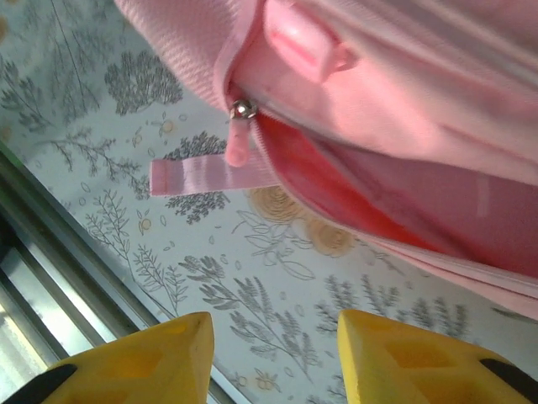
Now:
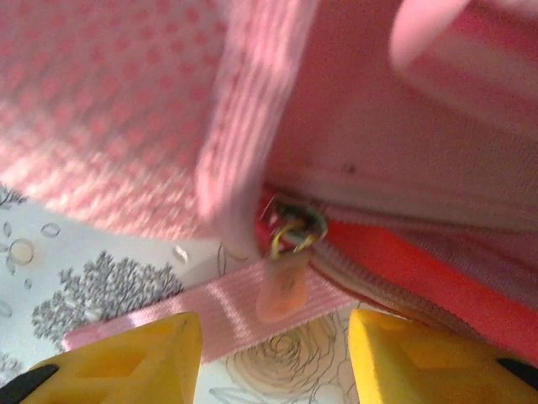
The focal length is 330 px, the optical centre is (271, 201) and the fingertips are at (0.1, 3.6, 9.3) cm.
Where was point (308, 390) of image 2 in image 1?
[288, 220]
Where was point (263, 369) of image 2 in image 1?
[267, 203]
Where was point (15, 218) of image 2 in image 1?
[168, 110]
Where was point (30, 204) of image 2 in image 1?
[177, 104]
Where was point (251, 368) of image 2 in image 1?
[260, 201]
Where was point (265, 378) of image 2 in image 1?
[266, 208]
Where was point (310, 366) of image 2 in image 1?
[292, 207]
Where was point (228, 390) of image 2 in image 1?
[246, 212]
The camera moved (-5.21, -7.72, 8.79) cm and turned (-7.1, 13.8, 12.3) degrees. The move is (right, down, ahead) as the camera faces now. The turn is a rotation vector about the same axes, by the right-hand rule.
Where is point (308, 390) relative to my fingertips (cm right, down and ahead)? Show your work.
Match in image 1: (288, 220)
Lens distortion: small
Corrected for the turn = (288, 220) rotated by (7.1, -13.8, -12.3) degrees = (208, 184)
Shift in y = 184 − 390 = -206 px
Pixels from centre = 184 − 201 = -17 px
Depth = (focal length × move down − pixels from centre × move ahead) ÷ shift = (330 × (-7.72) − (-17) × 8.79) ÷ (-206) = (-2547.6 − (-149.43)) ÷ (-206) = -2398.17 ÷ (-206) = 11.6 cm
Right of the camera = (x − centre x) × depth ÷ focal length = (308 − 271) × 11.6 ÷ 330 = 1.3 cm
Down from the camera = (y − centre y) × depth ÷ focal length = (390 − 201) × 11.6 ÷ 330 = 6.6 cm
Offset = (right, down, depth) − fingertips = (1.3, 6.6, 11.6) − (0.1, 3.6, 9.3) = (1.2, 3.0, 2.3) cm
Between the fingers? no
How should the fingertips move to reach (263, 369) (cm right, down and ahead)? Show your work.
Match in image 1: (267, 203)
Lens distortion: small
Corrected for the turn = (267, 203) rotated by (7.1, -13.8, -12.3) degrees = (182, 171)
Shift in y = 171 − 369 = -198 px
Pixels from centre = 171 − 201 = -30 px
Depth = (focal length × move down − pixels from centre × move ahead) ÷ shift = (330 × (-7.72) − (-30) × 8.79) ÷ (-198) = (-2547.6 − (-263.7)) ÷ (-198) = -2283.9 ÷ (-198) = 11.5 cm
Right of the camera = (x − centre x) × depth ÷ focal length = (263 − 271) × 11.5 ÷ 330 = -0.3 cm
Down from the camera = (y − centre y) × depth ÷ focal length = (369 − 201) × 11.5 ÷ 330 = 5.9 cm
Offset = (right, down, depth) − fingertips = (-0.3, 5.9, 11.5) − (0.1, 3.6, 9.3) = (-0.4, 2.3, 2.2) cm
Between the fingers? no
